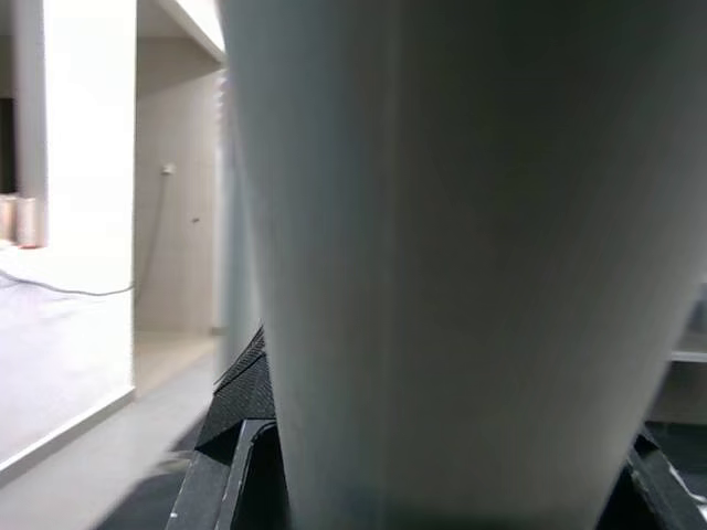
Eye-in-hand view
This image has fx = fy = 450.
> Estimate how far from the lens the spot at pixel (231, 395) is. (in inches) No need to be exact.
3 inches
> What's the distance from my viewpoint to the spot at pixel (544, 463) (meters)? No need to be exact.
0.06 meters
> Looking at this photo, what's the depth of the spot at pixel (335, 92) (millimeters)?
42 millimeters
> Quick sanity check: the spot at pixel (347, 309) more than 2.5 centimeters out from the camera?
Yep
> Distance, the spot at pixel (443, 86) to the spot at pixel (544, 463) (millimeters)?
46 millimeters
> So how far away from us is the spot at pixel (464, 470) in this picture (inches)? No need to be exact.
2 inches
